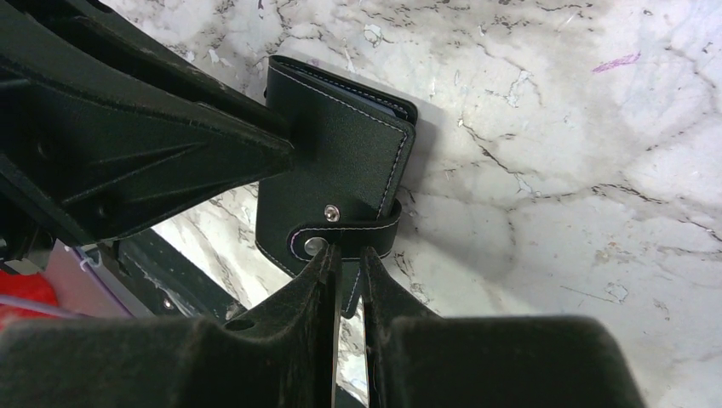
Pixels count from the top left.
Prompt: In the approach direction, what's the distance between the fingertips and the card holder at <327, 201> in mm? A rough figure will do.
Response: 29

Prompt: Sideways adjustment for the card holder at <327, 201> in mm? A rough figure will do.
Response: left 11

